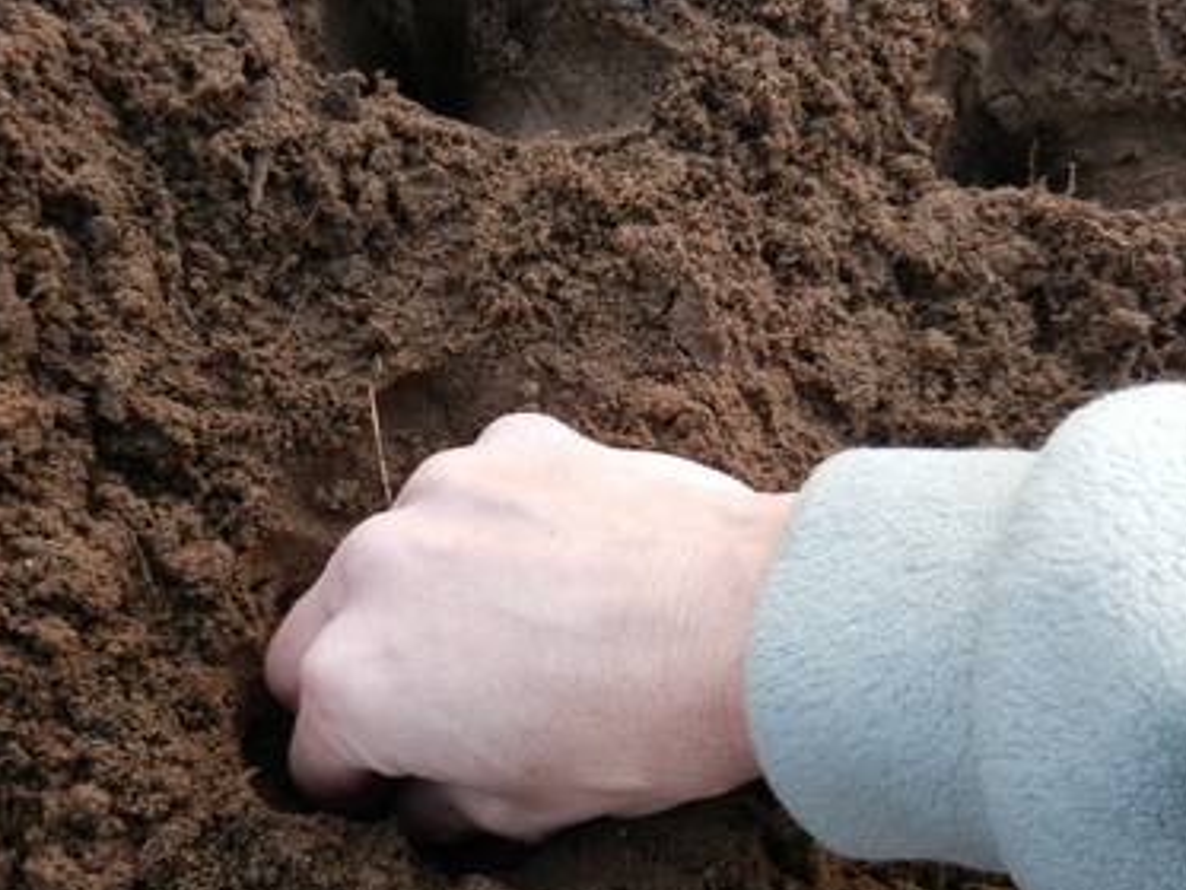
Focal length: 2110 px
What's your best estimate of how long the fleece jacket cuff at <872, 675> is?
Options: 0.043 m | 0.080 m | 0.013 m | 0.024 m
0.080 m
Estimate depth: the fleece jacket cuff at <872, 675>.
Options: 0.197 m | 0.409 m
0.409 m
